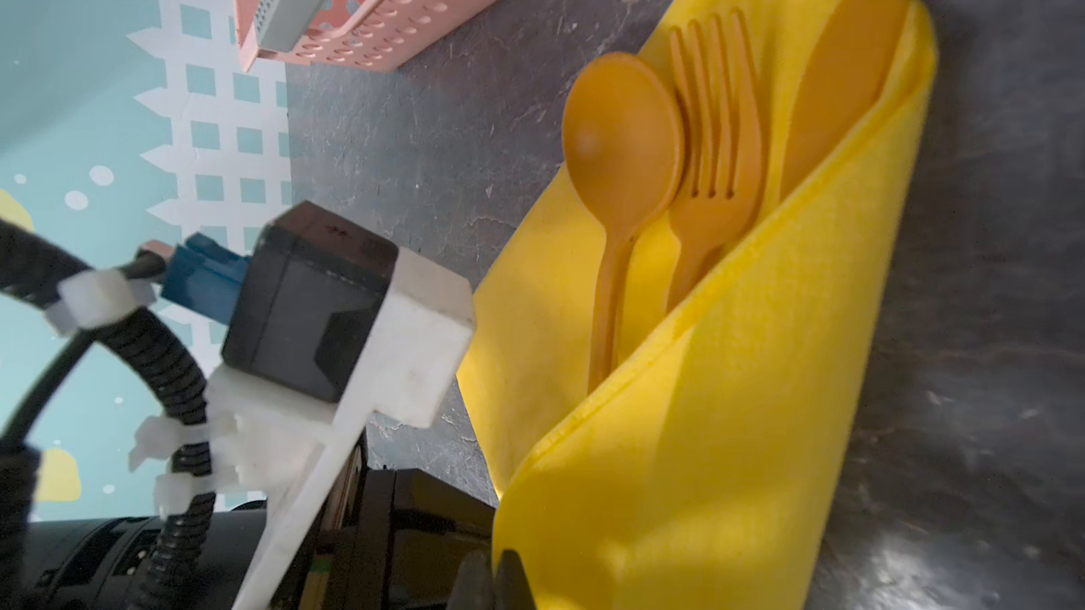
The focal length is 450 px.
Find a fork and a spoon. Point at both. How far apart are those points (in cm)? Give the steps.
Fork: pixel (710, 215), depth ≈ 11.3 cm
Spoon: pixel (624, 128), depth ≈ 12.3 cm
Gap across the image ≈ 3.1 cm
Depth gap = 12.3 - 11.3 = 1.0 cm
Distance = √(gap across the image² + depth gap²) = √(3.1² + 1.0²) = 3.3 cm
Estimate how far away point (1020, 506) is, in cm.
7.8
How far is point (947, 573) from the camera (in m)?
0.087
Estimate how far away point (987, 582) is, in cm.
8.3
